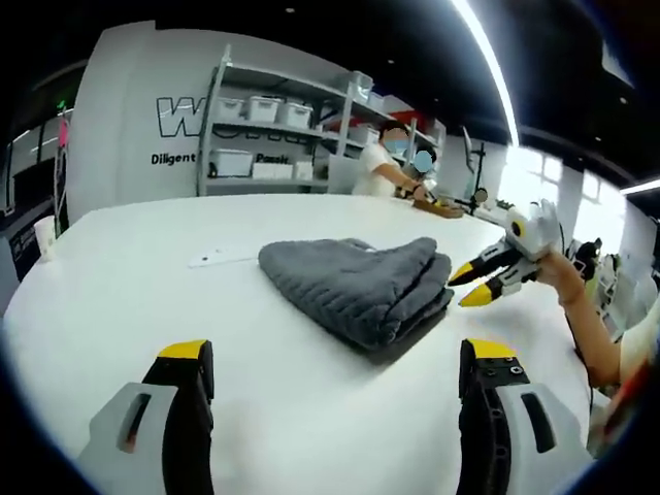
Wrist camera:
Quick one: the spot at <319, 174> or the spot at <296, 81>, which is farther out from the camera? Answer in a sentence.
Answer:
Measured from the camera, the farther of the spot at <296, 81> and the spot at <319, 174> is the spot at <319, 174>.
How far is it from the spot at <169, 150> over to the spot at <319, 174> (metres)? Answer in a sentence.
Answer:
Measured point to point, the spot at <169, 150> and the spot at <319, 174> are 2.02 m apart.
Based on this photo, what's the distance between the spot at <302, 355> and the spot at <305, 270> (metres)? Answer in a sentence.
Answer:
The Euclidean distance from the spot at <302, 355> to the spot at <305, 270> measures 0.11 m.
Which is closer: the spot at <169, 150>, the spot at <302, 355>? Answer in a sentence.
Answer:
Between the spot at <169, 150> and the spot at <302, 355>, the one more in the foreground is the spot at <302, 355>.
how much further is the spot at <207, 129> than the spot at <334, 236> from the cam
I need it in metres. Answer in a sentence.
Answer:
The spot at <207, 129> is farther from the camera than the spot at <334, 236> by 0.91 m.
